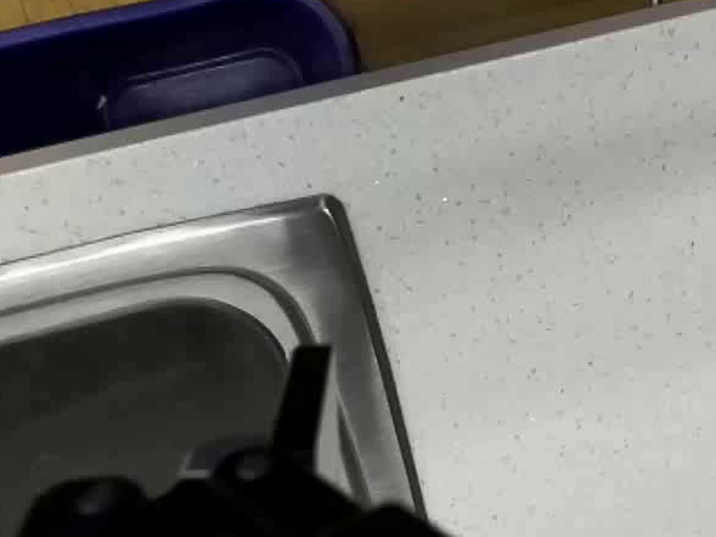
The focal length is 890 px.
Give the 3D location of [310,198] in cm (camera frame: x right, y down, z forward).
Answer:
(-2.2, -3.3, 41.8)

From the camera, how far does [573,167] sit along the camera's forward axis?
1.397 ft

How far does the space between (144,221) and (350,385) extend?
132 millimetres

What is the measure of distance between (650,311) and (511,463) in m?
0.114

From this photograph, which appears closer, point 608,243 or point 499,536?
point 608,243

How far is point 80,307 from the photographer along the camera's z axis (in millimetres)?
430

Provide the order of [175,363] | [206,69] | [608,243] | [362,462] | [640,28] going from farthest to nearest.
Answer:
[206,69], [175,363], [362,462], [608,243], [640,28]

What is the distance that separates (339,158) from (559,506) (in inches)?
9.62

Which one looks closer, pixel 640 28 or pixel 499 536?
pixel 640 28

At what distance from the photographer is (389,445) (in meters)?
0.474

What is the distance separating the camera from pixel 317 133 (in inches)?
16.02

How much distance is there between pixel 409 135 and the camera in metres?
0.412

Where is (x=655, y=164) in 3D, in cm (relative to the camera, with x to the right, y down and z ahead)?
(14.7, -5.1, 43.0)

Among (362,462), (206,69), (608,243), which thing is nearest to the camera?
(608,243)

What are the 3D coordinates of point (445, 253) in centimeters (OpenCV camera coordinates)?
(4.4, -0.7, 43.7)

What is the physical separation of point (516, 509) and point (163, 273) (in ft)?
0.788

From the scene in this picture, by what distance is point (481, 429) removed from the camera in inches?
18.88

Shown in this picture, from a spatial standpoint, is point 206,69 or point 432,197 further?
point 206,69

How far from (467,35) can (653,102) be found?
1.295 ft

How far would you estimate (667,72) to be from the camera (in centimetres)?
41.2

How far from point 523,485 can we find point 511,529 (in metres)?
0.030

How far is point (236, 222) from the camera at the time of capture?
1.371 ft

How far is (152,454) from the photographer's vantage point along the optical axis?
614 mm
